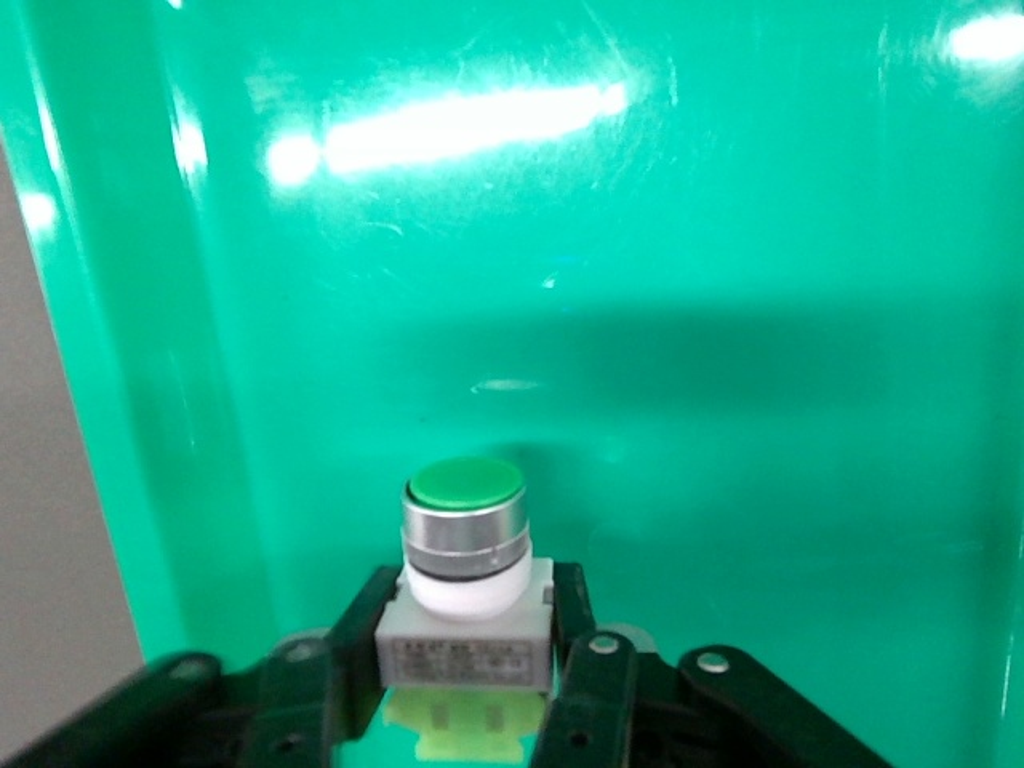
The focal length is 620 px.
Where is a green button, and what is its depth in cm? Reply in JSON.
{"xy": [464, 484], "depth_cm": 13.8}
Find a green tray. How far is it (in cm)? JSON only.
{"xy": [680, 256], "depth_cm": 15.8}
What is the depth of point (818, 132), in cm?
14.8
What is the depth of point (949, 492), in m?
0.164
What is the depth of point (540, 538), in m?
0.181
